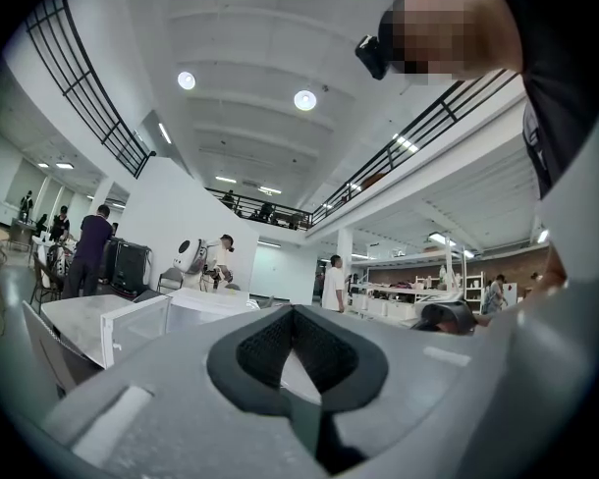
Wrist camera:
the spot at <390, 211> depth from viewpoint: 229 cm.
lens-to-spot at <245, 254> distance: 324 cm.
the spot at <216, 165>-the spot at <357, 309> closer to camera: The spot at <357, 309>.
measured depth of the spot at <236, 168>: 617 cm.
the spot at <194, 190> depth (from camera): 307 cm.
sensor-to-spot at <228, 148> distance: 516 cm.
